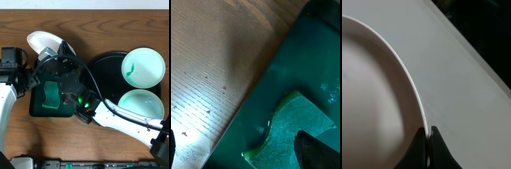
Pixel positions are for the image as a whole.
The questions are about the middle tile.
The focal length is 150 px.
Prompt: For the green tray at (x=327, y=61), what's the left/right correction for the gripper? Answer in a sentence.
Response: The side-to-side move that centers the gripper on the green tray at (x=327, y=61) is 5.2 inches right.

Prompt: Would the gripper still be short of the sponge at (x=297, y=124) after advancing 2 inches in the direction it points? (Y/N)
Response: Y

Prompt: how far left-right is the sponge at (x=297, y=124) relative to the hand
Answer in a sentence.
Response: The lateral shift required before the jaws line up with the sponge at (x=297, y=124) is 3.2 inches right.

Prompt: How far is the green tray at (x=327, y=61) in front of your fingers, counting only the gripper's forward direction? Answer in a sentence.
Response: For the fingertips to be even with the green tray at (x=327, y=61), the arm must advance 5.4 inches.

